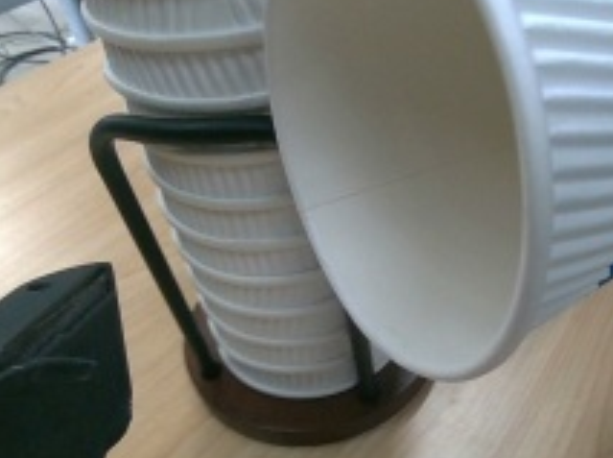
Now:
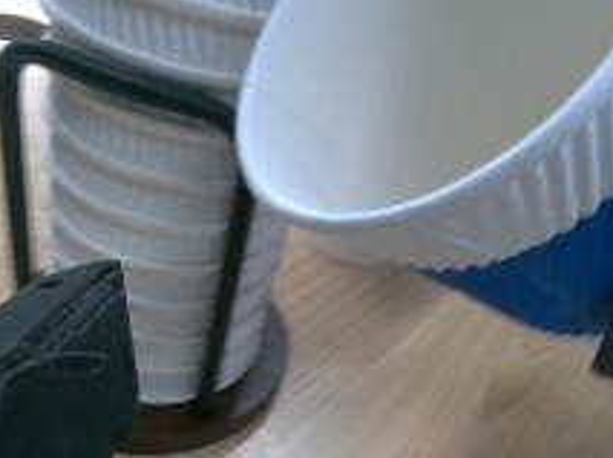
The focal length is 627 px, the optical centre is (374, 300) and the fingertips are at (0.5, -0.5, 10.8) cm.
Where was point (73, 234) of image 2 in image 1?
[205, 270]
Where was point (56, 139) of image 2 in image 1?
[164, 195]
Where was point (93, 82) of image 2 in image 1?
[166, 139]
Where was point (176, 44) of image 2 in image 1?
[220, 79]
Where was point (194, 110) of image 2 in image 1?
[255, 136]
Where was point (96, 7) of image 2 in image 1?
[146, 71]
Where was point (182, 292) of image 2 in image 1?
[311, 296]
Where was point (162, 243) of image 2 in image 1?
[277, 258]
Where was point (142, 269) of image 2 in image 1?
[268, 285]
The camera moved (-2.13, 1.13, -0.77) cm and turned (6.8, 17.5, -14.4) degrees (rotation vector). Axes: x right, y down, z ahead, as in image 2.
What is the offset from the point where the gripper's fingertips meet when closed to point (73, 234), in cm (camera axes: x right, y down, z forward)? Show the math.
In image 1: (205, 270)
Lens distortion: small
Without the rotation = (205, 270) rotated by (-6.8, -17.5, 14.4) degrees = (-18, 272)
Parallax in x = -18 - 73 = -91 px
Pixels from centre = -18 - 374 = -392 px
Depth = (focal length * move right - pixels from centre * move ahead) / parallax = (627 * (-2.13) - (-392) * (-0.77)) / (-91) = (-1335.51 - 301.84) / (-91) = -1637.35 / (-91) = 18.0 cm
Right of the camera = (x - centre x) * depth / focal length = (73 - 374) * 18.0 / 627 = -8.6 cm
Down from the camera = (y - centre y) * depth / focal length = (234 - 300) * 18.0 / 627 = -1.9 cm
Offset = (right, down, depth) - fingertips = (-8.6, -1.9, 18.0) - (0.5, -0.5, 10.8) = (-9.1, -1.4, 7.2) cm
Would the fingertips close on that exact spot? no
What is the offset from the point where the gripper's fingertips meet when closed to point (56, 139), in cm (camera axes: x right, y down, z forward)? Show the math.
In image 1: (164, 195)
Lens distortion: small
Without the rotation = (164, 195) rotated by (-6.8, -17.5, 14.4) degrees = (-42, 178)
Parallax in x = -42 - 56 = -98 px
Pixels from centre = -42 - 374 = -416 px
Depth = (focal length * move right - pixels from centre * move ahead) / parallax = (627 * (-2.13) - (-416) * (-0.77)) / (-98) = (-1335.51 - 320.32) / (-98) = -1655.83 / (-98) = 16.9 cm
Right of the camera = (x - centre x) * depth / focal length = (56 - 374) * 16.9 / 627 = -8.6 cm
Down from the camera = (y - centre y) * depth / focal length = (139 - 300) * 16.9 / 627 = -4.3 cm
Offset = (right, down, depth) - fingertips = (-8.6, -4.3, 16.9) - (0.5, -0.5, 10.8) = (-9.1, -3.8, 6.1) cm
Would the fingertips close on that exact spot? no
